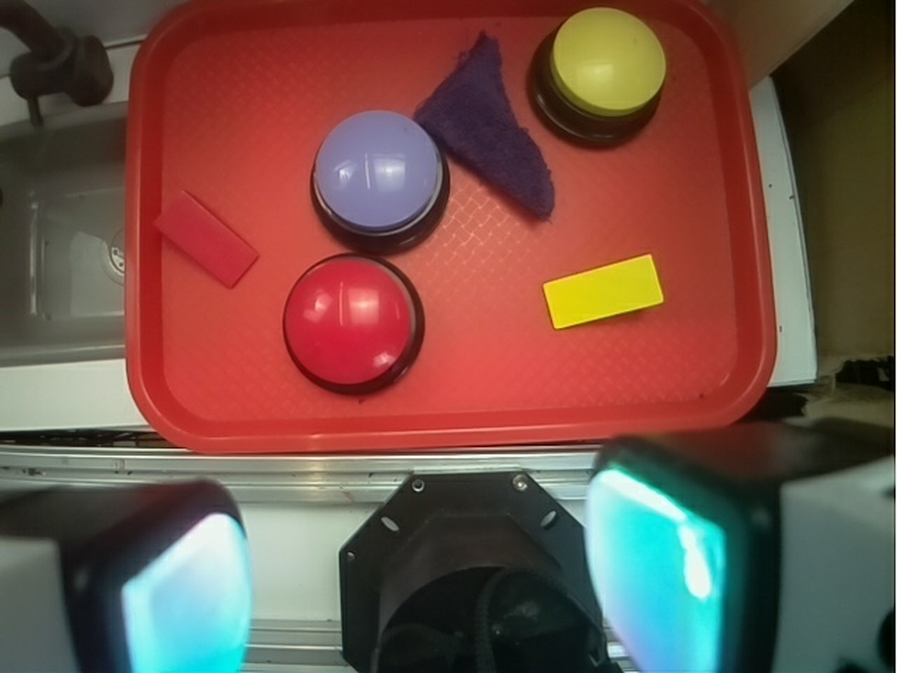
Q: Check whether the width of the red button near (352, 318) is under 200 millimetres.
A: yes
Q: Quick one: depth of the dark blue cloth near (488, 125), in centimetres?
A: It's roughly 29 centimetres from the lens.
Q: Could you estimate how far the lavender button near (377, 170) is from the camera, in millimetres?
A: Approximately 259 millimetres.
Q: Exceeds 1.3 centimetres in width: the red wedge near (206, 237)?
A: yes
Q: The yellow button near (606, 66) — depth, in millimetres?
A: About 272 millimetres from the camera.
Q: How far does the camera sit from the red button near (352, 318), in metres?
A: The camera is 0.26 metres from the red button near (352, 318).
